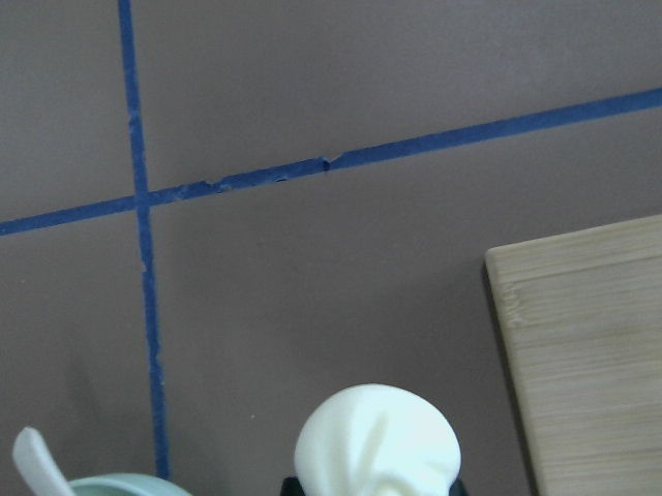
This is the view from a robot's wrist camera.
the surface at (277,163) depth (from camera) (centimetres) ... 31
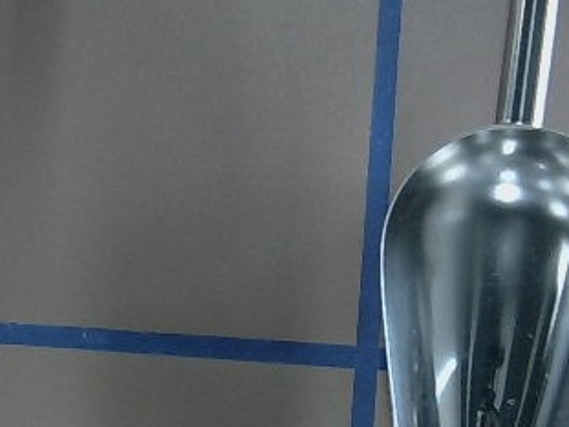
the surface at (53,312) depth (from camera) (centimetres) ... 38
